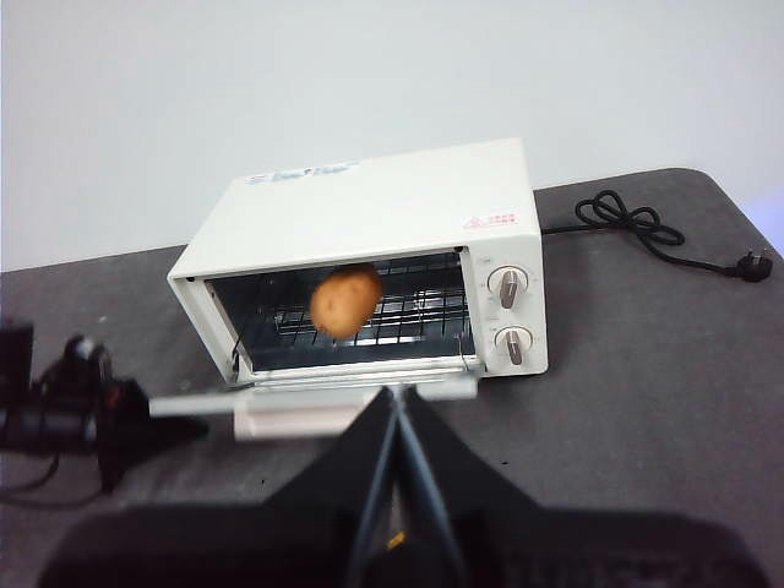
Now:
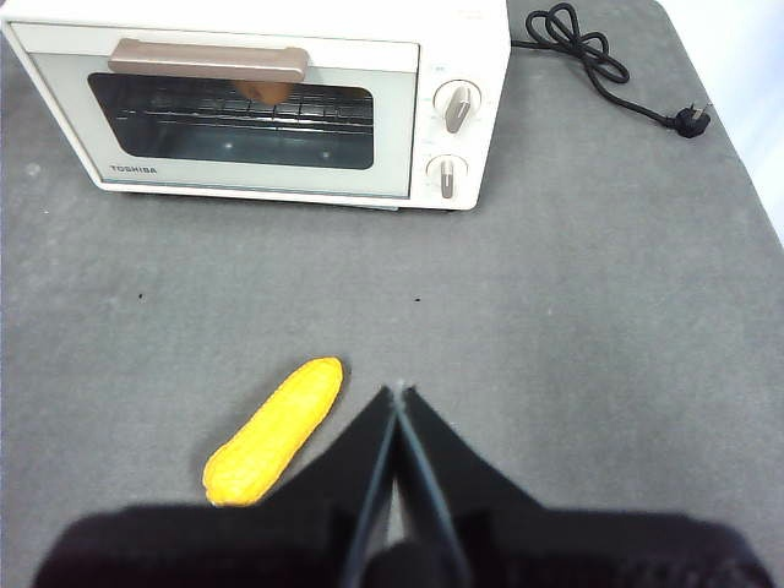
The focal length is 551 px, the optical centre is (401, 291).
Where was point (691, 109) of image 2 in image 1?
[749, 257]
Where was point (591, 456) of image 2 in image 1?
out of view
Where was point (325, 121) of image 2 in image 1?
[406, 315]
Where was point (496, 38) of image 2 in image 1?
[528, 231]
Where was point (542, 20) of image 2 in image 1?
[589, 206]
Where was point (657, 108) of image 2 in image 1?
[716, 261]
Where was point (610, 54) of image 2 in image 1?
[662, 222]
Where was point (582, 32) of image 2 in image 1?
[629, 209]
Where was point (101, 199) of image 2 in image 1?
hidden
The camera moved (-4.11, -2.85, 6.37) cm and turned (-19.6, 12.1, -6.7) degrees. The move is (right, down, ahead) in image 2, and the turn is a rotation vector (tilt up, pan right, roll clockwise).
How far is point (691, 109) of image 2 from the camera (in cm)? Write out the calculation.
Match in image 1: (749, 257)
Lens distortion: small
Without the rotation = (749, 257) rotated by (19.6, -12.1, 6.7) degrees = (632, 105)
Disparity in x = 632 - 691 = -59 px
Pixels from centre = 632 - 401 = 231 px
Depth = (focal length × move right - pixels from centre × move ahead) / disparity = (551 × (-4.11) - 231 × 6.37) / (-59) = (-2264.61 - 1471.47) / (-59) = -3736.08 / (-59) = 63.3 cm
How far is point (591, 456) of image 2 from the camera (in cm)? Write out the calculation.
Match in image 1: out of view, so can't triangulate
Depth by eye ≈ 43.7 cm
